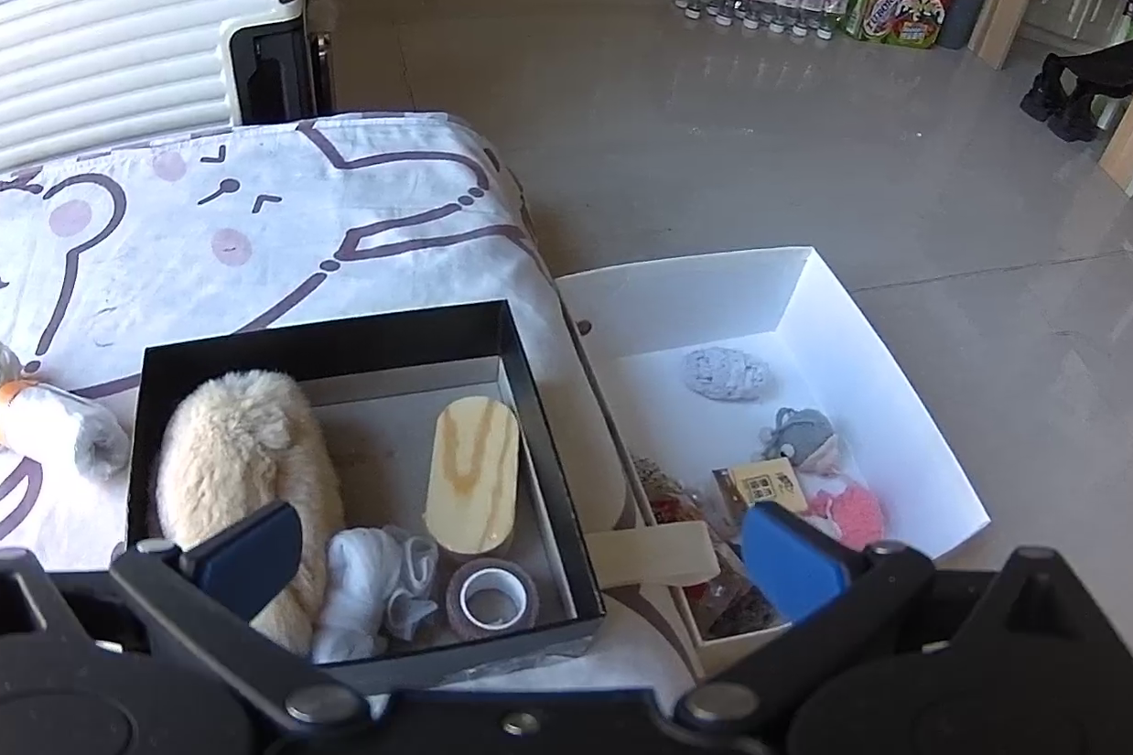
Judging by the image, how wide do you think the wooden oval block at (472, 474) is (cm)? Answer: 4.4 cm
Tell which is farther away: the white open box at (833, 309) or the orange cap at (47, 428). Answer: the white open box
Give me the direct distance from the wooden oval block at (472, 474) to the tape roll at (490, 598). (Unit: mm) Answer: 65 mm
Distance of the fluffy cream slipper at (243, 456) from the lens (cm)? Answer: 28.0 cm
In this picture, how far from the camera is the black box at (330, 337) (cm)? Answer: 34.5 cm
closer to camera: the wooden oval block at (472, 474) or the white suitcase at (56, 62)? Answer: the wooden oval block
